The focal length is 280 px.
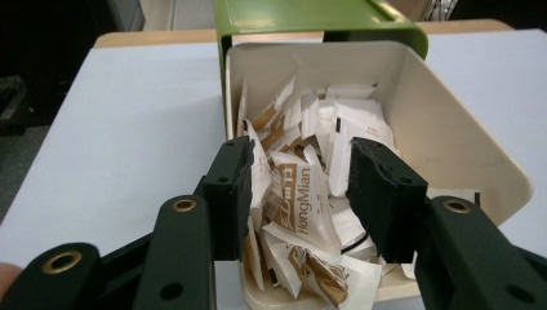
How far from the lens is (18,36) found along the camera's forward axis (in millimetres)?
1051

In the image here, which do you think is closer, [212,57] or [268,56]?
[268,56]

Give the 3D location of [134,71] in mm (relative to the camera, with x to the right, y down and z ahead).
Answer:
(-181, -109, 363)

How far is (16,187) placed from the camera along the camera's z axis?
0.971 m

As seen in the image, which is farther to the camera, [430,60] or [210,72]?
[430,60]

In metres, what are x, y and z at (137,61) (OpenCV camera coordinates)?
(-0.186, -0.128, 0.380)

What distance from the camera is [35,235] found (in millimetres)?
212

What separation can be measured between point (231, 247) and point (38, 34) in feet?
4.769

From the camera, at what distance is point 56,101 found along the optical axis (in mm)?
1248

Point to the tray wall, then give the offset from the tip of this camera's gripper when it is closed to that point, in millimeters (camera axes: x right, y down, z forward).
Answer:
(445, 136), offset (96, -14, 60)

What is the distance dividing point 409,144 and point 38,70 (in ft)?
4.872

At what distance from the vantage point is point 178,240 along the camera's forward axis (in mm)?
60

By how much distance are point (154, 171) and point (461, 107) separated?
0.242 m

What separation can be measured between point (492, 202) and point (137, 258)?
0.164m

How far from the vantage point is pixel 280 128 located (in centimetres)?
19.0

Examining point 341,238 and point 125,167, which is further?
point 125,167

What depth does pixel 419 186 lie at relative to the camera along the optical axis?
0.247ft

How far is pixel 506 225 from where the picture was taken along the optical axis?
236 millimetres
